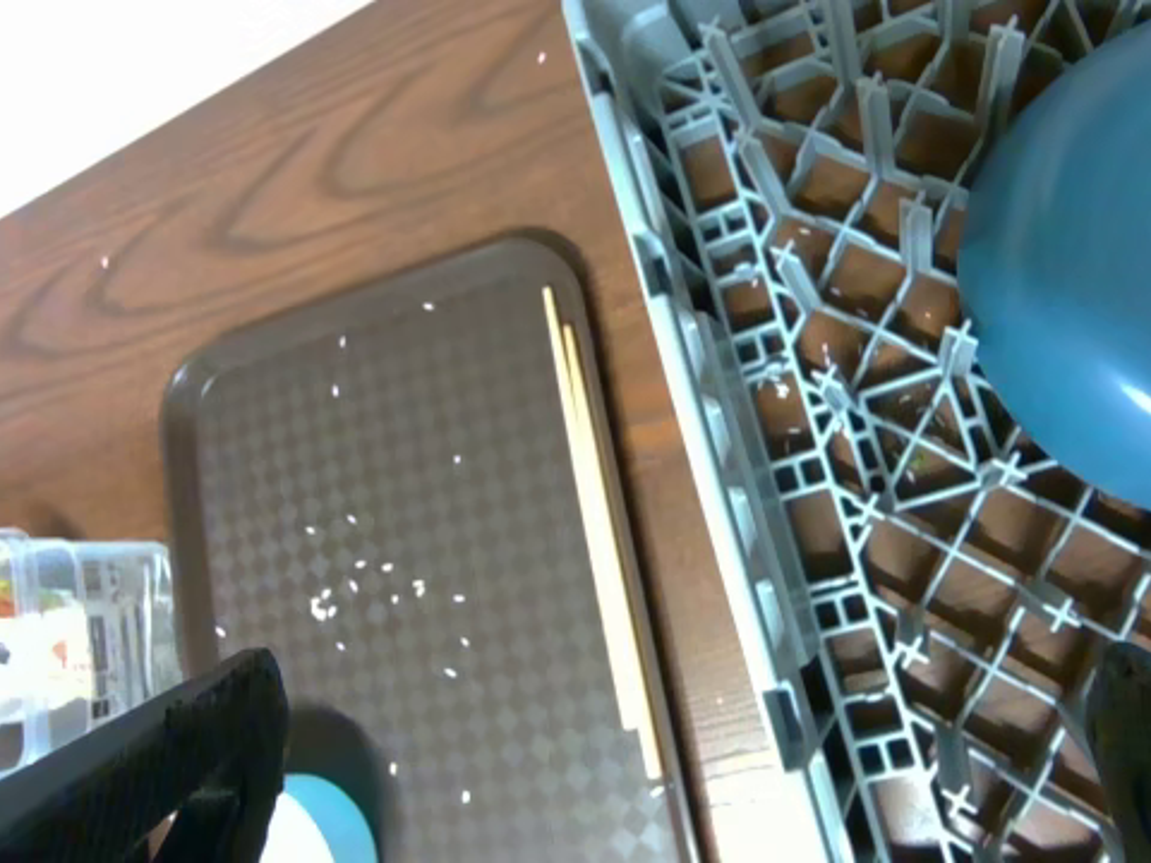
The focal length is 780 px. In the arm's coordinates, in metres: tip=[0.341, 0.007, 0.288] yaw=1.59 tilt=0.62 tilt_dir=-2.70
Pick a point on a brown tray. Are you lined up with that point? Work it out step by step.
Brown tray: pixel (382, 550)
Going straight down, the gripper lands at: (868, 579)
Gap right in the image ~ -0.276 m
Gap up in the image ~ 0.009 m
Image right, in the arm's axes = (cos(yaw), sin(yaw)) = (cos(1.59), sin(1.59)) = (-0.019, 1.000)
Image up, in the arm's axes = (-sin(yaw), cos(yaw)) = (-1.000, -0.019)
Move = gap right * image right + gap up * image up = -0.276 * (-0.019, 1.000) + 0.009 * (-1.000, -0.019) = (-0.004, -0.276) m
Target = tip + move = (0.341, 0.007) + (-0.004, -0.276) = (0.337, -0.269) m
Distance to move = sqrt((-0.004)**2 + (-0.276)**2) = 0.276 m
Lined up (within 0.02 m)? 0.276 >= 0.02, so no
